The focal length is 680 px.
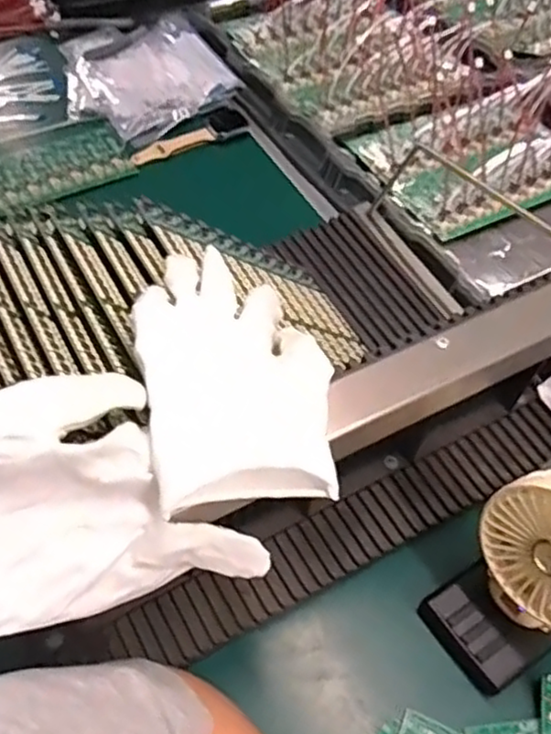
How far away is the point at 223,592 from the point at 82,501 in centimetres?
16.6

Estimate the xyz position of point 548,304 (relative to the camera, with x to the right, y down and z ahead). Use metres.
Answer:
(0.151, -0.033, 0.389)

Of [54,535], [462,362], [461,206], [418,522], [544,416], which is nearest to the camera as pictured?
[54,535]

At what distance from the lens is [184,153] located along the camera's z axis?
715 mm

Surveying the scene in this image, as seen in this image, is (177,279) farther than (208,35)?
No

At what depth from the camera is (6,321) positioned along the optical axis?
0.32 m

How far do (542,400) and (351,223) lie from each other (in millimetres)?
224

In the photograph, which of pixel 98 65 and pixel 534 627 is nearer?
pixel 534 627

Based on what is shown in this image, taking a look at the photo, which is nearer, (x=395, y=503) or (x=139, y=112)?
(x=395, y=503)

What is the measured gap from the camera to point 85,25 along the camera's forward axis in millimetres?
842

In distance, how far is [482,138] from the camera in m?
0.74

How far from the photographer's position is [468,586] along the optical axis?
43.2cm

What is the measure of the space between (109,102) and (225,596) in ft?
1.86

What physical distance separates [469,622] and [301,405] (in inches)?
7.82

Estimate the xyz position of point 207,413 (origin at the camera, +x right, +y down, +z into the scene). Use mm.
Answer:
(-31, 21, 305)

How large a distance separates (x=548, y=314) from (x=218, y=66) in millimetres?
539

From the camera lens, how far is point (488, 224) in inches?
26.22

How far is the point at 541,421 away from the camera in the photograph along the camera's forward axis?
0.51 m

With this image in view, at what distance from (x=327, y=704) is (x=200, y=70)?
0.66 meters

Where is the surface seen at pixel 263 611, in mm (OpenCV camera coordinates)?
(-8, 154, 414)

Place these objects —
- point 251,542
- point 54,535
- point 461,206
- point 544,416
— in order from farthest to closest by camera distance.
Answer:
1. point 461,206
2. point 544,416
3. point 251,542
4. point 54,535

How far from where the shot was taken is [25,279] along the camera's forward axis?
1.171ft

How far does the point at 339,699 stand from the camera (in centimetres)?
40.5
